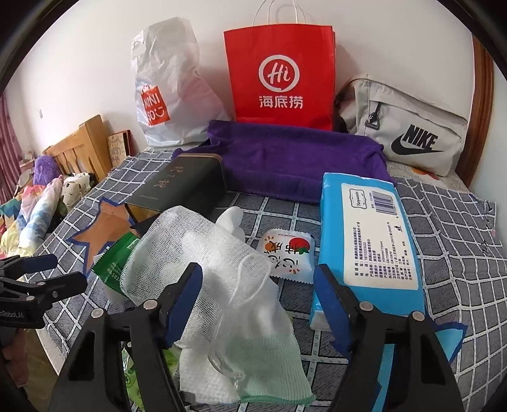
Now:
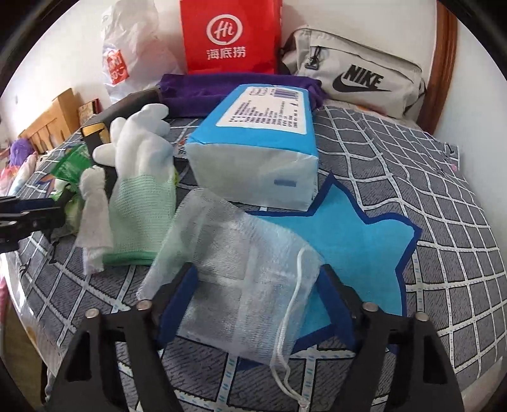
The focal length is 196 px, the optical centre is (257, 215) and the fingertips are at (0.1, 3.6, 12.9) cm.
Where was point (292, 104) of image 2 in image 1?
[397, 228]
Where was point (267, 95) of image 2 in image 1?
[369, 209]
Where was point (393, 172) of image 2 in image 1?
[455, 275]
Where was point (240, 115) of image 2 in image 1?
[362, 260]
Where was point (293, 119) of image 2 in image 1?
[406, 264]
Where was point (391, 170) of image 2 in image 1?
[454, 271]
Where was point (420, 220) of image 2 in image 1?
[468, 316]
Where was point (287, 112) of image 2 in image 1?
[398, 248]
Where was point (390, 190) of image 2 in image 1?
[453, 298]
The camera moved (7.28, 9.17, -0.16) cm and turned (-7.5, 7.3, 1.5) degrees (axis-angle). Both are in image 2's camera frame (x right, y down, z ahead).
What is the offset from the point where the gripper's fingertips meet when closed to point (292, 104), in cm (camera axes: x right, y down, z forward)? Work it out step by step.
In image 1: (397, 228)
Lens distortion: too large to triangulate
Estimated depth ≈ 15.7 cm
Right of the camera ≈ 3.2 cm
Down from the camera ≈ -10.3 cm
Offset = (right, down, depth) - fingertips = (3.2, -10.3, 15.7) - (0.1, 3.6, 12.9) = (3.1, -13.9, 2.8) cm
Between the fingers? no
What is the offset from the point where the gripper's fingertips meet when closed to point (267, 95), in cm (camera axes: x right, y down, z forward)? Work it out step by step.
In image 1: (369, 209)
Lens distortion: too large to triangulate
Estimated depth ≈ 17.1 cm
Right of the camera ≈ 1.0 cm
Down from the camera ≈ -12.2 cm
Offset = (right, down, depth) - fingertips = (1.0, -12.2, 17.1) - (0.1, 3.6, 12.9) = (0.9, -15.8, 4.2) cm
Between the fingers? no
